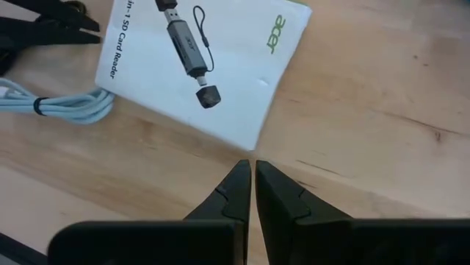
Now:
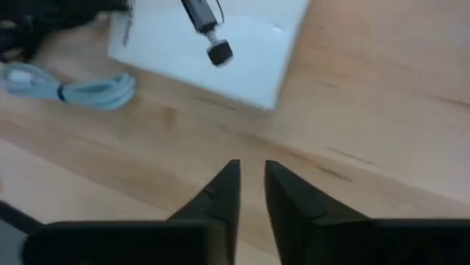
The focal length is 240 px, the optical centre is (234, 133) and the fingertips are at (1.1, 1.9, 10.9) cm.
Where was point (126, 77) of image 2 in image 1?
[104, 93]
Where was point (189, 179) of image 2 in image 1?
[169, 192]
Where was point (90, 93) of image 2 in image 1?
[68, 106]
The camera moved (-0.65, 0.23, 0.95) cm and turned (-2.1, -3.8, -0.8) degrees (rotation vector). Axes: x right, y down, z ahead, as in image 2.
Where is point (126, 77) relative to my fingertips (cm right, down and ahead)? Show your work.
In image 1: (104, 93)
Lens distortion: small
Without the rotation = (104, 93) rotated by (2.1, 3.8, 0.8) degrees = (124, 84)
Parallax in y = 84 - 77 = 7 px, too small to triangulate
Depth ≈ 16.7 cm
Right of the camera = (x - centre x) * depth / focal length = (126 - 234) * 16.7 / 240 = -7.5 cm
Down from the camera = (y - centre y) * depth / focal length = (77 - 133) * 16.7 / 240 = -3.9 cm
Offset = (right, down, depth) - fingertips = (-7.5, -3.9, 16.7) - (1.1, 1.9, 10.9) = (-8.6, -5.8, 5.8) cm
Between the fingers? no
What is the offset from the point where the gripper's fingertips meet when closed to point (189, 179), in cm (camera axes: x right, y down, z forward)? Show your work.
In image 1: (169, 192)
Lens distortion: small
Without the rotation = (169, 192) rotated by (2.1, 3.8, 0.8) degrees = (186, 181)
Parallax in x = 186 - 189 = -3 px, too small to triangulate
Depth ≈ 17.2 cm
Right of the camera = (x - centre x) * depth / focal length = (189 - 234) * 17.2 / 240 = -3.2 cm
Down from the camera = (y - centre y) * depth / focal length = (179 - 133) * 17.2 / 240 = 3.3 cm
Offset = (right, down, depth) - fingertips = (-3.2, 3.3, 17.2) - (1.1, 1.9, 10.9) = (-4.3, 1.4, 6.3) cm
Between the fingers? no
